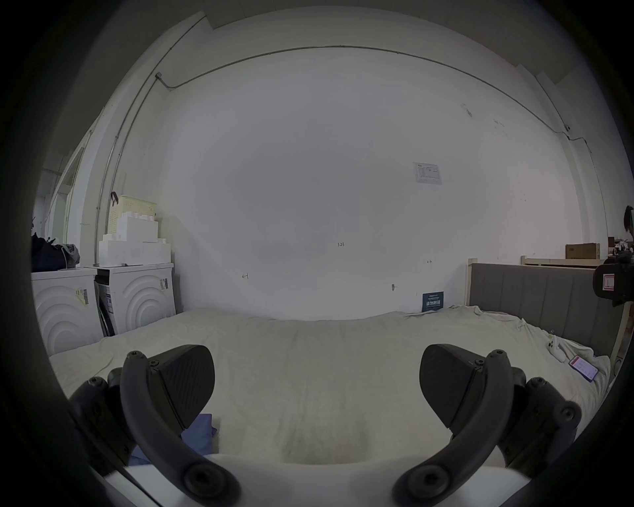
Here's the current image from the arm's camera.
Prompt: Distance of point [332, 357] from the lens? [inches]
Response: 24.9 inches

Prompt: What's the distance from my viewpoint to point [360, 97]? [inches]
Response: 45.3 inches

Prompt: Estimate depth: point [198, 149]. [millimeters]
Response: 1235 millimeters

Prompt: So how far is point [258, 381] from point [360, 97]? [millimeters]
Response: 1875 millimeters

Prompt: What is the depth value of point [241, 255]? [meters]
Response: 1.206 meters

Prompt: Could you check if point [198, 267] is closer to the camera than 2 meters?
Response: yes

